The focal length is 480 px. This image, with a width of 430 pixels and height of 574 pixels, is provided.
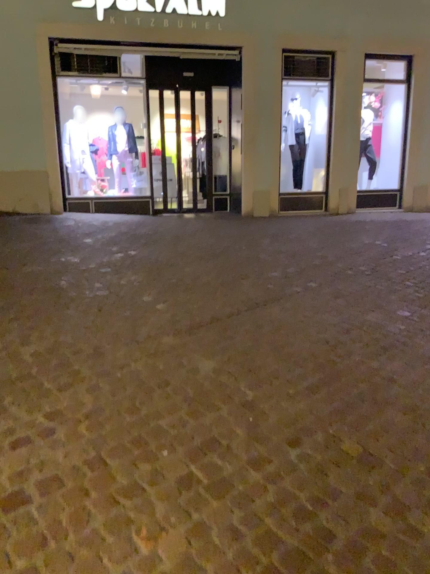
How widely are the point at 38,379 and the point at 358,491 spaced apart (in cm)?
169

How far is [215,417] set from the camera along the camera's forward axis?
233 cm

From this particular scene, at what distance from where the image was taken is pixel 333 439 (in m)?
2.22

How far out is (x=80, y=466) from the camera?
1957mm

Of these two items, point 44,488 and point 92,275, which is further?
point 92,275

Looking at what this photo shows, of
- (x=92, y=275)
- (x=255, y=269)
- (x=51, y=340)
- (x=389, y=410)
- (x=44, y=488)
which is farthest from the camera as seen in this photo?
(x=255, y=269)

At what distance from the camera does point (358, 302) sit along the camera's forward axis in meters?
3.89

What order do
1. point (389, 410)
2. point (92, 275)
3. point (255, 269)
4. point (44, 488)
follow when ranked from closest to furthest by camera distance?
point (44, 488) → point (389, 410) → point (92, 275) → point (255, 269)

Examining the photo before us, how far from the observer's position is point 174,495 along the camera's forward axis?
1.85 meters

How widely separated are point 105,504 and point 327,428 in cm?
109

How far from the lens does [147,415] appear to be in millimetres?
2320

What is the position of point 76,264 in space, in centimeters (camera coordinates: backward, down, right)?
(-450, -15, -130)

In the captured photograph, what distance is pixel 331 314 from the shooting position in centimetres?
365

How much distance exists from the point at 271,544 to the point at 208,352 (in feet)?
4.74

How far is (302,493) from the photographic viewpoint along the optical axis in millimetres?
1897

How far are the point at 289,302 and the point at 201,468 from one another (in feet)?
6.71

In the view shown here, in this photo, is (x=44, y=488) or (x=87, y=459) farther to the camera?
(x=87, y=459)

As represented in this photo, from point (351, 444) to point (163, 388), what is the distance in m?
0.99

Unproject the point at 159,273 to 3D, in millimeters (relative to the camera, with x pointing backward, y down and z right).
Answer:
(-4379, -65, -505)

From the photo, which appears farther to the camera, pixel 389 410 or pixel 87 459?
pixel 389 410

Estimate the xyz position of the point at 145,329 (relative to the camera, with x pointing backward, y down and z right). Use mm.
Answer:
(-3252, 333, -467)

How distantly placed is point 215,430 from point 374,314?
6.46 ft

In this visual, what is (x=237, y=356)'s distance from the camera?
2.96 m
